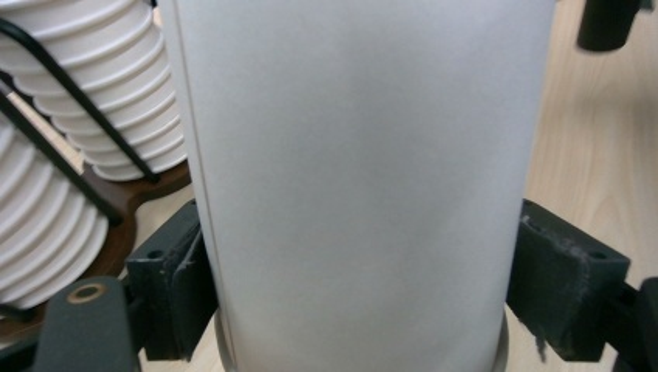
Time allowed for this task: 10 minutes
Next: the cup near 357,177 or pixel 2,118, which is closer to the camera? Answer: the cup near 357,177
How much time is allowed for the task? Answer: The task is allowed 10 minutes.
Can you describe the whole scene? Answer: A plain white cup-like object fills the middle of the view, held between two black gripper jaws. At the left, ridged white stacks sit in a holder with black bars and a dark brown base. The surface beneath is pale and looks like wood, and part of a black object shows at the top right.
Tell me which of pixel 616,25 and pixel 190,276 is more distant from the lens. Answer: pixel 616,25
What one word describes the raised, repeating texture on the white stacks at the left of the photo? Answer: Ridged
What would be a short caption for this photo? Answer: Gripper holding a white cup
